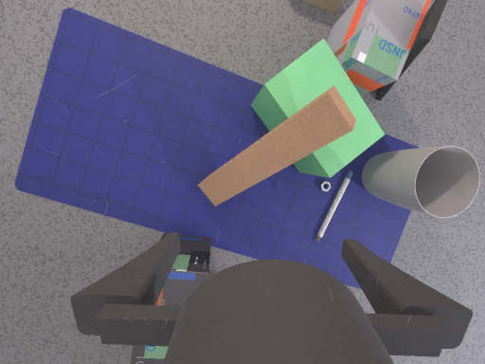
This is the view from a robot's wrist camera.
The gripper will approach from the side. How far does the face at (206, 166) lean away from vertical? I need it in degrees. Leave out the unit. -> 90
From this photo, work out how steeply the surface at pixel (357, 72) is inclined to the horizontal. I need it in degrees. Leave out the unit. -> 90
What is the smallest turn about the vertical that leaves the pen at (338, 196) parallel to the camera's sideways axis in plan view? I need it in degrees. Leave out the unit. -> 65
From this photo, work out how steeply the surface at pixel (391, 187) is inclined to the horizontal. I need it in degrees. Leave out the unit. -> 88
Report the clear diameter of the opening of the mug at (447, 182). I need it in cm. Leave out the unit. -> 9
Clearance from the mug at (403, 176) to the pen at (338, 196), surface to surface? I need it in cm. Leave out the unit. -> 2
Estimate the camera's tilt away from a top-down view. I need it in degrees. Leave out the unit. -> 9
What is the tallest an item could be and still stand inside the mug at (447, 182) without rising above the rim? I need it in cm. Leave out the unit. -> 11
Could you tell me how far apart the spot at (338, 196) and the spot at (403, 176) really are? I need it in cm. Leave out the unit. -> 11
